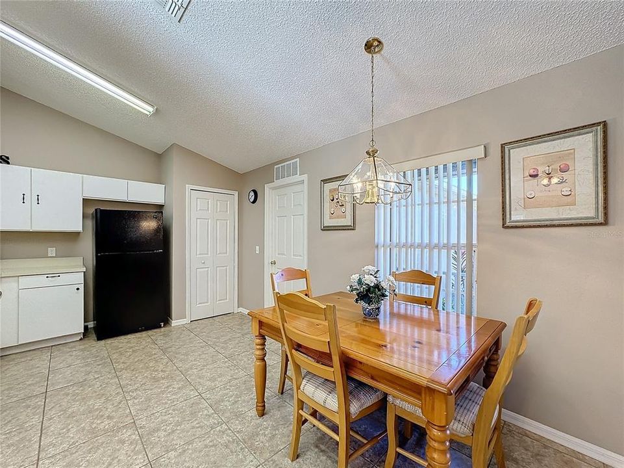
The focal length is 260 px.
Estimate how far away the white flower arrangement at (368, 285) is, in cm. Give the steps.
Edges: (360, 304), (388, 275)
Physical size ≈ 26.2 cm
Size in the image = √((388 − 360)² + (304 − 275)²) = 40 px
Distance from the camera = focal length × physical size ÷ size in the image = 260 × 26.2 ÷ 40 = 170.3 cm
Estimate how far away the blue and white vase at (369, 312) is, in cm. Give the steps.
Edges: (361, 309), (380, 309)
Physical size ≈ 12.5 cm
Size in the image = 380 − 361 = 19 px
Distance from the camera = focal length × physical size ÷ size in the image = 260 × 12.5 ÷ 19 = 171.1 cm
